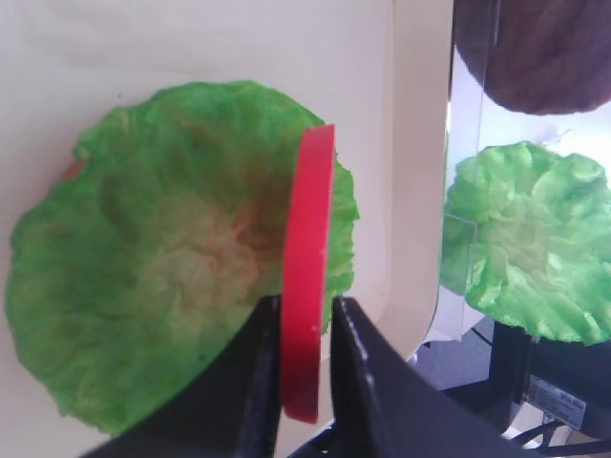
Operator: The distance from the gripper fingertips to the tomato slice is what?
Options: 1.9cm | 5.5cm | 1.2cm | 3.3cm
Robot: 3.3cm
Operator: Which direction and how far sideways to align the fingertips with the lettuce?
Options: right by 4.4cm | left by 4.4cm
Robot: left by 4.4cm
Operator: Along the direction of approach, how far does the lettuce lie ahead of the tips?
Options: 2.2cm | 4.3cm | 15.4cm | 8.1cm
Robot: 2.2cm
